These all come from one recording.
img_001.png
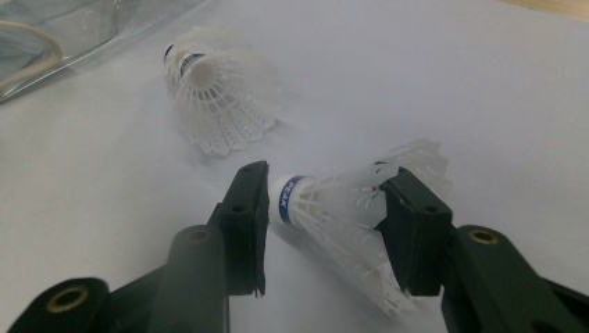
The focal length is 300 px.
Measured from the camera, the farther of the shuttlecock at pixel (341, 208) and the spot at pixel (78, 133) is the spot at pixel (78, 133).
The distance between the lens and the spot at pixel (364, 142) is 19 cm.
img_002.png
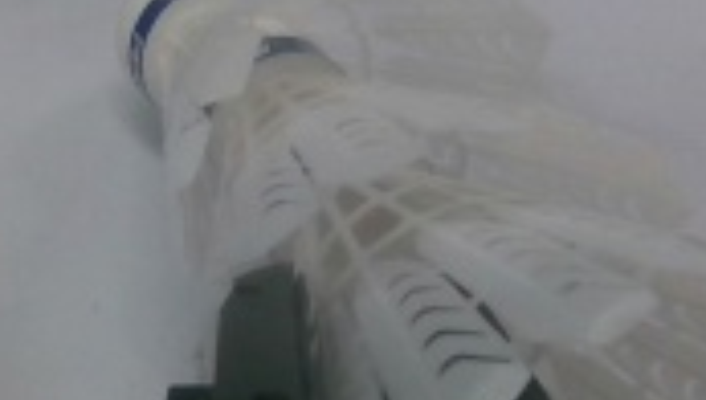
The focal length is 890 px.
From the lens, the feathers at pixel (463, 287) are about 9 cm away.
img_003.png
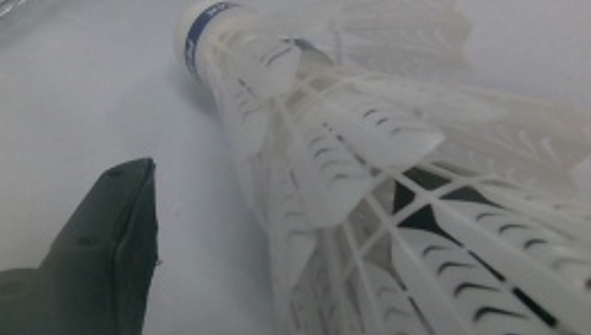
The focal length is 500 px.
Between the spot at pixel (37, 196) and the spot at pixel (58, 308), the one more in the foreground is the spot at pixel (58, 308).
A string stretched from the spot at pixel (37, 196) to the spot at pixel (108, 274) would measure 8 cm.
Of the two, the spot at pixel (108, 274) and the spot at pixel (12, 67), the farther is the spot at pixel (12, 67).
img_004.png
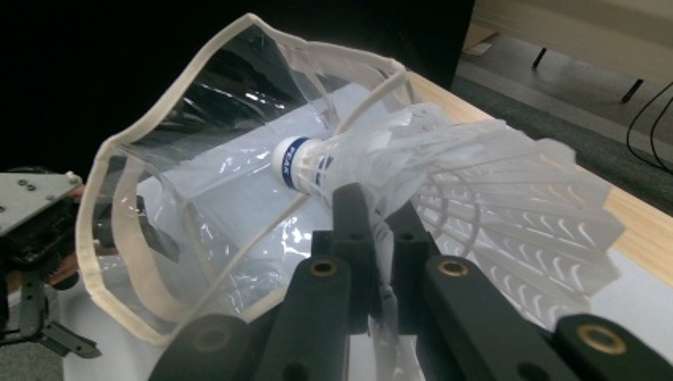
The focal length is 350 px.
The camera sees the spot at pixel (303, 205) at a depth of 42 cm.
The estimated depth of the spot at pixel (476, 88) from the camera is 169 cm.
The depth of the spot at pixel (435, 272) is 7 cm.
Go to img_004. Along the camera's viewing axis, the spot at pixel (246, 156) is 46 cm out.
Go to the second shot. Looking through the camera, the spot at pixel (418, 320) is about 9 cm away.
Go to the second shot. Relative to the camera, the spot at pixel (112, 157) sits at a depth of 17 cm.
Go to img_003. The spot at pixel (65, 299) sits 7 cm from the camera.
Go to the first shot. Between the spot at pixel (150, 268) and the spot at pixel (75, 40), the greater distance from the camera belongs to the spot at pixel (75, 40).
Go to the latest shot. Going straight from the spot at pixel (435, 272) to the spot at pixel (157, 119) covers 26 cm.
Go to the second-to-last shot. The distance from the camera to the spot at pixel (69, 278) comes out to 7 cm.
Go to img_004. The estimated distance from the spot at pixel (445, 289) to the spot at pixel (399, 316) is 2 cm.
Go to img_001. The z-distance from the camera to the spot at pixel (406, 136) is 19 cm.
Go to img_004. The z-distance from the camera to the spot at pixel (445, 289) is 6 cm.
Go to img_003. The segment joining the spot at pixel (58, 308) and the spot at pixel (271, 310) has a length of 6 cm.
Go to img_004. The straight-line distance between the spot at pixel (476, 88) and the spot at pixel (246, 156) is 155 cm.
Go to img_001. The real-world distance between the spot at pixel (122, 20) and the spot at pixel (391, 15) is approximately 26 cm.
